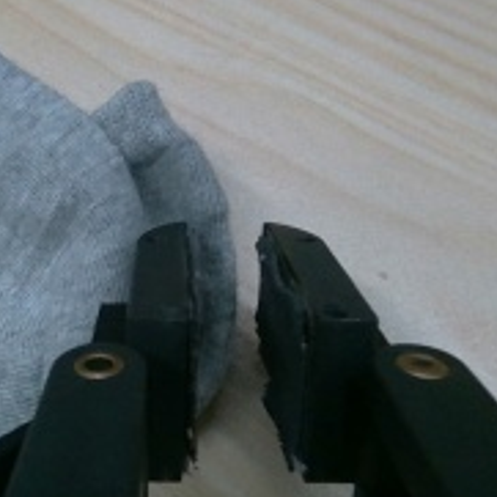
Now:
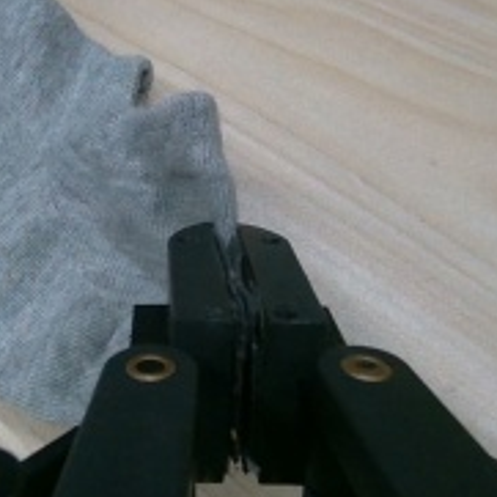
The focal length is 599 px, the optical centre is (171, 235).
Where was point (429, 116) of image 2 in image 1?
[379, 217]
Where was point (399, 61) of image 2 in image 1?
[349, 148]
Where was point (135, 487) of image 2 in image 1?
on the gripper
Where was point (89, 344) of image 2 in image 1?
out of view
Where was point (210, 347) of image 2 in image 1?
on the gripper
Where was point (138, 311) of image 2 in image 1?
on the gripper
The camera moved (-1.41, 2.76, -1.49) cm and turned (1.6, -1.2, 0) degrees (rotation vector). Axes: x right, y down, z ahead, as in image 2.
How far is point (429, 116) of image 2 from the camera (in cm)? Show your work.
Match in image 1: (379, 217)
Lens distortion: small
Corrected for the turn = (379, 217) rotated by (-1.6, 1.2, 0) degrees = (393, 234)
Shift in y = 234 - 116 = 118 px
Pixels from centre = 234 - 235 = -1 px
Depth = (focal length × move down - pixels from centre × move ahead) / shift = (599 × 2.76 - (-1) × (-1.49)) / 118 = (1653.24 - 1.49) / 118 = 1651.75 / 118 = 14.0 cm
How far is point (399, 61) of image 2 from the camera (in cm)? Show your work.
Match in image 1: (349, 148)
Lens distortion: small
Corrected for the turn = (349, 148) rotated by (-1.6, 1.2, 0) degrees = (362, 165)
Shift in y = 165 - 61 = 104 px
Pixels from centre = 165 - 235 = -70 px
Depth = (focal length × move down - pixels from centre × move ahead) / shift = (599 × 2.76 - (-70) × (-1.49)) / 104 = (1653.24 - 104.3) / 104 = 1548.94 / 104 = 14.9 cm
